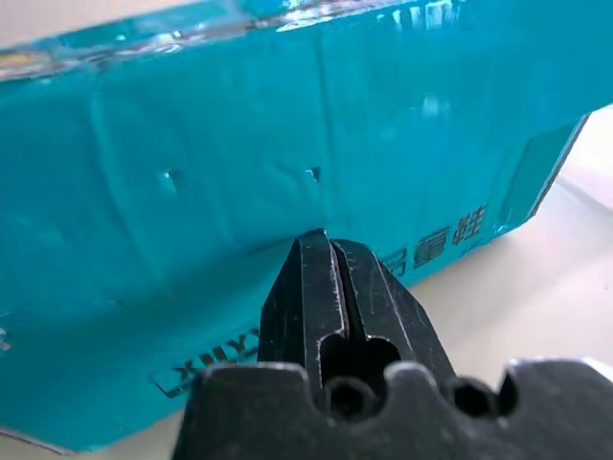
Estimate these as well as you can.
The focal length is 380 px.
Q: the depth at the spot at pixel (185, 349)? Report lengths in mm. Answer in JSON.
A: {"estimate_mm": 113}
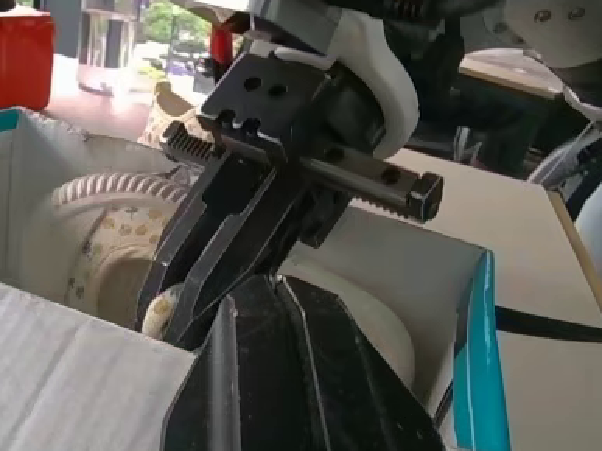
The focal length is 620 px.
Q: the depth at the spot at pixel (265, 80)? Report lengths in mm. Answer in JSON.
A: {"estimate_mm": 186}
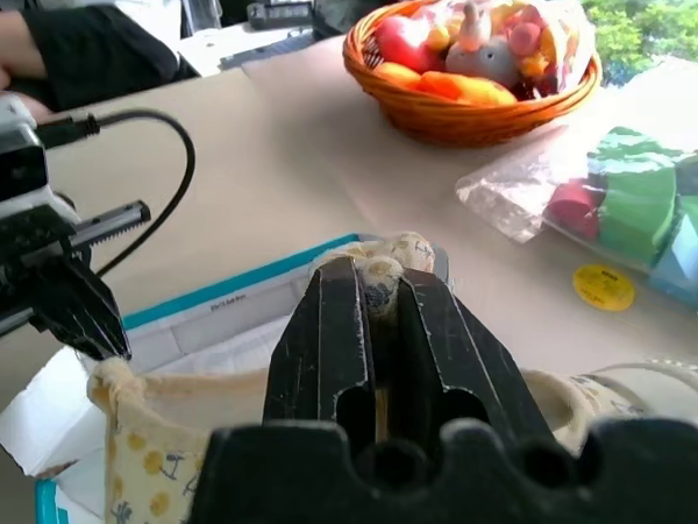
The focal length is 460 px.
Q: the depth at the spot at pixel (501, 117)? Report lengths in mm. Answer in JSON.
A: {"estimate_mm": 410}
